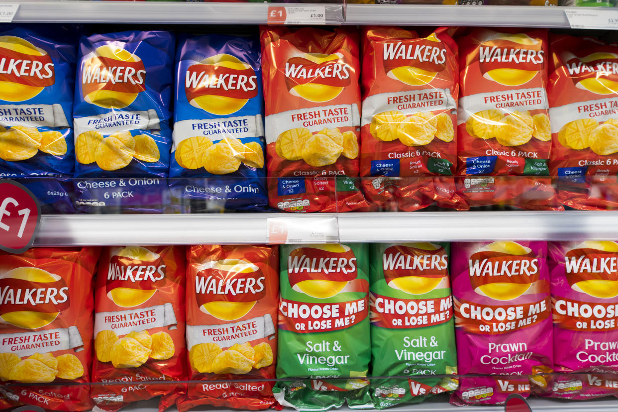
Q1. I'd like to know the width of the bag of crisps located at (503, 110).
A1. 14.3 centimeters

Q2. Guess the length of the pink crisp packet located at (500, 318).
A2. 26.3 centimeters

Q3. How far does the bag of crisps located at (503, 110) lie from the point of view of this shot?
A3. 69.3 centimeters

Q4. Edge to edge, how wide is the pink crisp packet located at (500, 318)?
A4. 15.7 centimeters

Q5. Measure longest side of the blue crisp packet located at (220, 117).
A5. 28.0 centimeters

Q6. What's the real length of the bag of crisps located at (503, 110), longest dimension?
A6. 28.7 centimeters

